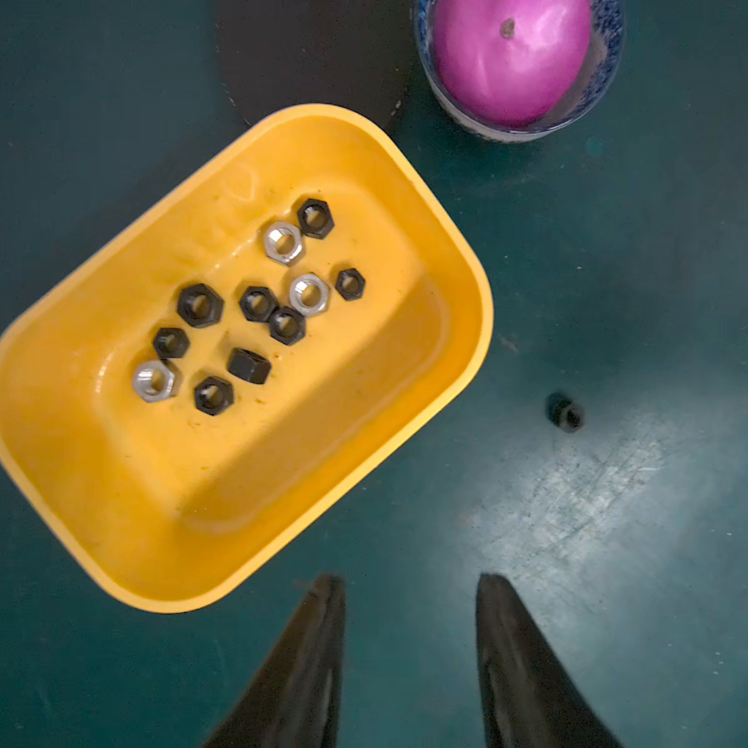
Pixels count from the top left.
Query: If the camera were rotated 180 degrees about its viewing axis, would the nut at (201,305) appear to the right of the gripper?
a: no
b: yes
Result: b: yes
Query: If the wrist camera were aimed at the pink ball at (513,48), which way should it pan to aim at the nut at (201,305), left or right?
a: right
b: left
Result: b: left
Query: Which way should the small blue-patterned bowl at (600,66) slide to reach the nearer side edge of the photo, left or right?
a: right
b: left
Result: a: right
